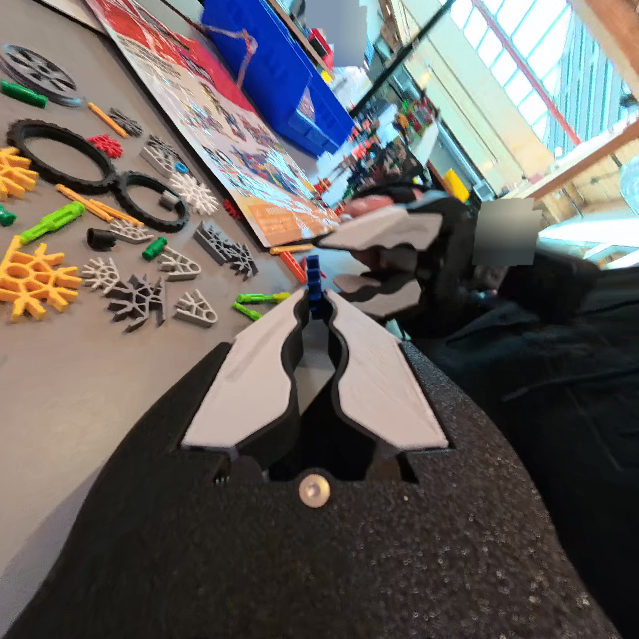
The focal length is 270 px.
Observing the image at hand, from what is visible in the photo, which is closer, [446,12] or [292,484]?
[292,484]

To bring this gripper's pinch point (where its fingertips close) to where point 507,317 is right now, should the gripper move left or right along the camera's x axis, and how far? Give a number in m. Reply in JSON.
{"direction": "right", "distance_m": 0.188}

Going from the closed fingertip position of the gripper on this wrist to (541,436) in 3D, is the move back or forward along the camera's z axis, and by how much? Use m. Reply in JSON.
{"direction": "forward", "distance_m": 0.021}

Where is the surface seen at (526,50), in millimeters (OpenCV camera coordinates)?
(3401, -4429, 4408)

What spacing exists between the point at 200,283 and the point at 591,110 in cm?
632.9

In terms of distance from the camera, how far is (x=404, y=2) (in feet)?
15.408

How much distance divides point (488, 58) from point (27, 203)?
23.310 ft

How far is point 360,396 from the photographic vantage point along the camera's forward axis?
0.246 ft

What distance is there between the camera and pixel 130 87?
0.765ft

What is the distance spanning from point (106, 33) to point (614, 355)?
1.598 ft

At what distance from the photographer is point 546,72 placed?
442.0 cm

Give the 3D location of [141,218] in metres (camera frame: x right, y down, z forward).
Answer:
(-0.109, -0.062, 0.164)

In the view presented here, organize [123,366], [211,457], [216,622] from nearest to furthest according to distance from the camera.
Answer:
[216,622] → [211,457] → [123,366]

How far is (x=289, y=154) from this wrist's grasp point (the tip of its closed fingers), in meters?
0.426

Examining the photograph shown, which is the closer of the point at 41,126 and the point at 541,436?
the point at 41,126

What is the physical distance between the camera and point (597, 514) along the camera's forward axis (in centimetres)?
13.5

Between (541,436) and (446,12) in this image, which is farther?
(446,12)

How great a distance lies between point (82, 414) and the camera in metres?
0.101

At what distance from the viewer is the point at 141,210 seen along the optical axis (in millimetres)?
163

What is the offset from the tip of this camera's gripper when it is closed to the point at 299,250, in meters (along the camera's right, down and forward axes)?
(-0.023, -0.061, 0.148)

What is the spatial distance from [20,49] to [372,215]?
0.237m

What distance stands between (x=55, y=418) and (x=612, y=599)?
0.793 feet

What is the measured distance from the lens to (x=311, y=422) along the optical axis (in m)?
0.207

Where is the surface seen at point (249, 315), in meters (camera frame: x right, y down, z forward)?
(-0.050, -0.003, 0.190)

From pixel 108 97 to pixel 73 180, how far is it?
4.76 inches

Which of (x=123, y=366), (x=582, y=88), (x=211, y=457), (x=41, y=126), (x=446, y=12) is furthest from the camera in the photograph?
(x=582, y=88)

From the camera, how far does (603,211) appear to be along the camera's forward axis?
4323mm
